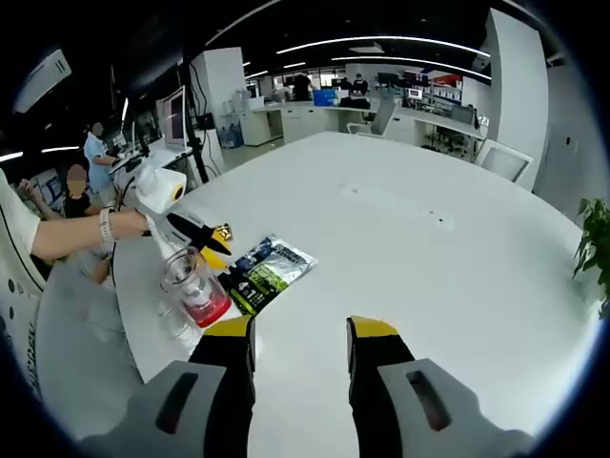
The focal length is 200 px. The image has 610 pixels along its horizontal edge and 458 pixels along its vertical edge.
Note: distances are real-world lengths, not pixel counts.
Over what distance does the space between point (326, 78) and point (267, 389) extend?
5888 millimetres

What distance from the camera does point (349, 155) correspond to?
0.709 m

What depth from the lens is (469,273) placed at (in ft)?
0.842

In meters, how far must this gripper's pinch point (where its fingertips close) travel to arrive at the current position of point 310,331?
0.132

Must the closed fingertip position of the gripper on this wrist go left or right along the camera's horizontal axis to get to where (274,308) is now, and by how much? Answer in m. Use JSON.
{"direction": "left", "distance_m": 0.049}

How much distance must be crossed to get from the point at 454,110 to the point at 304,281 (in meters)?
3.581

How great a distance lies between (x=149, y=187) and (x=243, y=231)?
8.89 inches

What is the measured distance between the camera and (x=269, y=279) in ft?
1.002

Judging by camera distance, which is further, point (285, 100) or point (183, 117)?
point (285, 100)

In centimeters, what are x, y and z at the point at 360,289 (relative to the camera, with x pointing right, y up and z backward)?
(8.6, -8.7, -27.6)

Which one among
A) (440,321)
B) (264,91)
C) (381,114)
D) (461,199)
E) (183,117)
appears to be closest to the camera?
(440,321)

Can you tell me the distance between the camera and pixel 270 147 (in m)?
3.301

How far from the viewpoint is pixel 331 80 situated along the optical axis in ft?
13.877

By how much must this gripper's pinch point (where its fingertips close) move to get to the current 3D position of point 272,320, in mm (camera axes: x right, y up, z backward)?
(-52, -68, -127)

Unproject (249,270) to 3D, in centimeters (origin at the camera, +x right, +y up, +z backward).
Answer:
(-8.8, -6.8, -32.4)

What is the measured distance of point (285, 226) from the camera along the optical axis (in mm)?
412

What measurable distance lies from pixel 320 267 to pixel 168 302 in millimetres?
276

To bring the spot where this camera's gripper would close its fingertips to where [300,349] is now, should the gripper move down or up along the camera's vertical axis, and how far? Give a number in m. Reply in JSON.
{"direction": "down", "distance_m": 0.092}

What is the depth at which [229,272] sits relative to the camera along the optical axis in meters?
0.329

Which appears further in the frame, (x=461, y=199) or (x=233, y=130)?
(x=233, y=130)

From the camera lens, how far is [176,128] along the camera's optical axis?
599 millimetres

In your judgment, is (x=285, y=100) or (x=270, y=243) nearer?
(x=270, y=243)

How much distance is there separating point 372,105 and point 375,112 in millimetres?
295

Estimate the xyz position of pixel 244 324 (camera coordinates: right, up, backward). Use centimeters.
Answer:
(-2.9, -4.8, -9.2)

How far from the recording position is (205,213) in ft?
1.621

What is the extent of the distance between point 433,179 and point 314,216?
41.6 centimetres

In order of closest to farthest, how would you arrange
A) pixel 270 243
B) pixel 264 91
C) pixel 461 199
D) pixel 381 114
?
pixel 270 243 → pixel 461 199 → pixel 381 114 → pixel 264 91
